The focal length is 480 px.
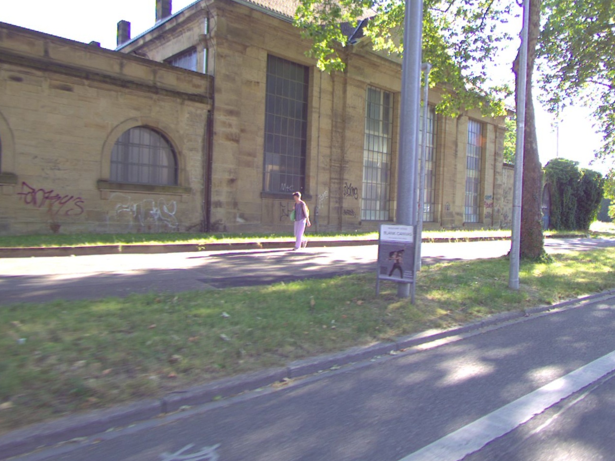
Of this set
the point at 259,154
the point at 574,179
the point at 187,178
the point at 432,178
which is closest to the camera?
the point at 187,178

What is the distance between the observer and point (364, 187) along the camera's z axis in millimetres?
22618

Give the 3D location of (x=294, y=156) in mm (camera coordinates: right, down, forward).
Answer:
(-538, -2954, 19508)

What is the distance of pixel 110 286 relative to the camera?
7.55m

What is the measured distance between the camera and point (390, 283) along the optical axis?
897 cm

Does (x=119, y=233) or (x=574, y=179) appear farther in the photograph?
(x=574, y=179)

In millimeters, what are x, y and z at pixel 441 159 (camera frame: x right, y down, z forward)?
(7471, -3787, 26205)

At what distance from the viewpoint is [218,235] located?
1409 centimetres

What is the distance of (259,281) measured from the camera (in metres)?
8.76

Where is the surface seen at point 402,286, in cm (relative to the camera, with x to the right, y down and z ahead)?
(155, 88, 775)

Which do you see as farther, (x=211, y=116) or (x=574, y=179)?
(x=574, y=179)

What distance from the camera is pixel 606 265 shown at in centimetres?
1306

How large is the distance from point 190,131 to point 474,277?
34.6 feet

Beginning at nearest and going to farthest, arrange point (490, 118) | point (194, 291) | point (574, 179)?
point (194, 291) → point (490, 118) → point (574, 179)

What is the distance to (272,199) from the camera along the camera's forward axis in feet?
60.6

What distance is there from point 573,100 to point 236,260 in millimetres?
19151

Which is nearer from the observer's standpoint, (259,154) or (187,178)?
(187,178)

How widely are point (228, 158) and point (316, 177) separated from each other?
14.6 ft

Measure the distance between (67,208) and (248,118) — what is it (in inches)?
274

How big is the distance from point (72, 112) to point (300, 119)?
8.83m

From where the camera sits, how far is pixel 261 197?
18.1 metres

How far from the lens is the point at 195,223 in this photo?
16433mm

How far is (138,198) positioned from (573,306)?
1224cm
